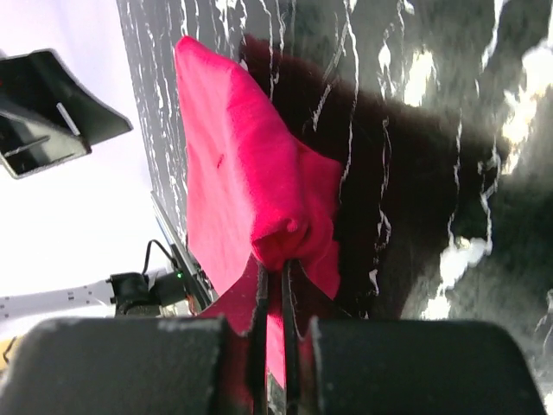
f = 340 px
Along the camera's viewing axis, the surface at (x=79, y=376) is 0.03 meters out.
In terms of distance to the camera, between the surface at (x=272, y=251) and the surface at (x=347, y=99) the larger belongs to the surface at (x=347, y=99).
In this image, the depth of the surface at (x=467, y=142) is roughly 0.11 meters.
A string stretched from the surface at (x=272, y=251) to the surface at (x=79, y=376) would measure 0.10 meters.
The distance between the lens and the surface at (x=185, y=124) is 0.29 meters.
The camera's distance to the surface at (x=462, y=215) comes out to 0.12 meters.
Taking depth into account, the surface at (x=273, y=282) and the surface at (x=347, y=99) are 0.10 meters apart.
